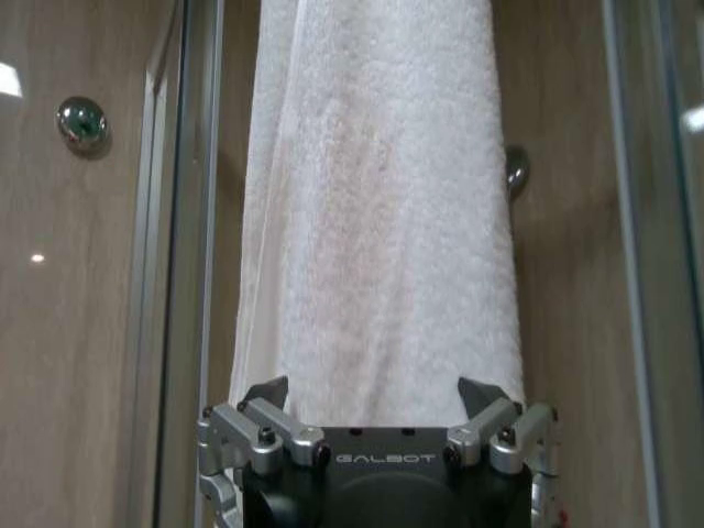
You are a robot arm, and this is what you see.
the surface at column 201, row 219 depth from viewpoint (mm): 476
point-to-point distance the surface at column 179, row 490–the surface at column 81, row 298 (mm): 469
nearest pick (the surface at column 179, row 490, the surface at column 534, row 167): surface at column 179, row 490
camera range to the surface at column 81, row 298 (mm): 731
